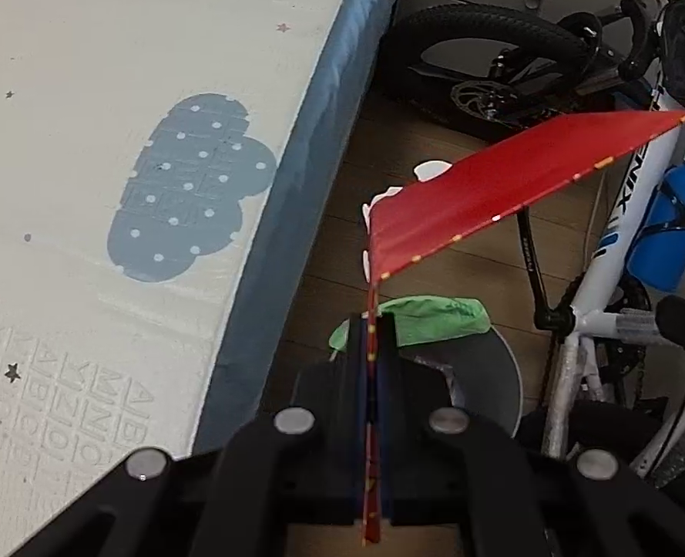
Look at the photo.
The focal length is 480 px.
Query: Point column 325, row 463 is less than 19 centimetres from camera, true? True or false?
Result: True.
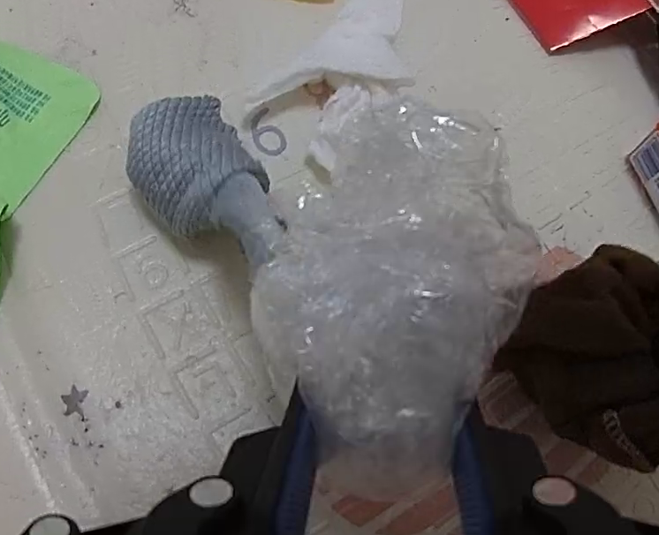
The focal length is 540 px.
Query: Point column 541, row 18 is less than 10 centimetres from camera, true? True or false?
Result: False.
